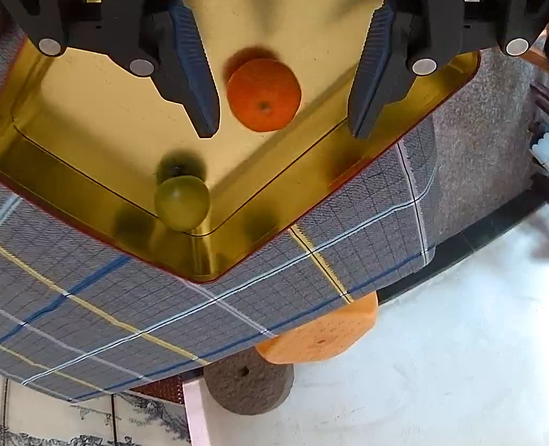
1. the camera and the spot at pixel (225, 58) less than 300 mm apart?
yes
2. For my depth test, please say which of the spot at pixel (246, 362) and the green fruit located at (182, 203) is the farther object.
It would be the spot at pixel (246, 362).
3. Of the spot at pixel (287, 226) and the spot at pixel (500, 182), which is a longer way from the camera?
It would be the spot at pixel (500, 182).
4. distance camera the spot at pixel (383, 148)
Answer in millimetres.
178 mm, roughly.
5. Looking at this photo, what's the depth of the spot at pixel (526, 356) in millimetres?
That's 1055 mm.
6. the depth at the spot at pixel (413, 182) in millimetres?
About 273 mm from the camera.
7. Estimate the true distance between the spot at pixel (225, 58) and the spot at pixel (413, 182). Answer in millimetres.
Looks like 194 mm.
